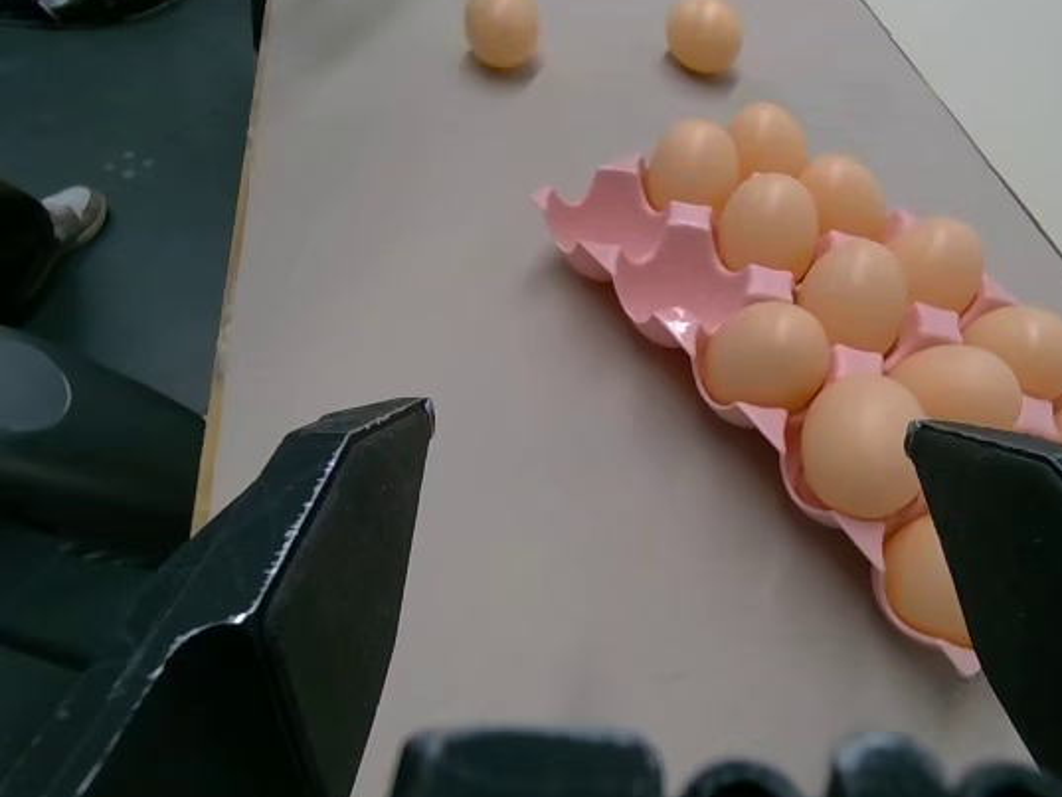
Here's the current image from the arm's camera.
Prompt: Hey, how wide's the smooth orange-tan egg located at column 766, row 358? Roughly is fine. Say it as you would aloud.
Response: four centimetres

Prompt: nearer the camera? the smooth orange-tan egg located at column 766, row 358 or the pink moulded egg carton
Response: the smooth orange-tan egg

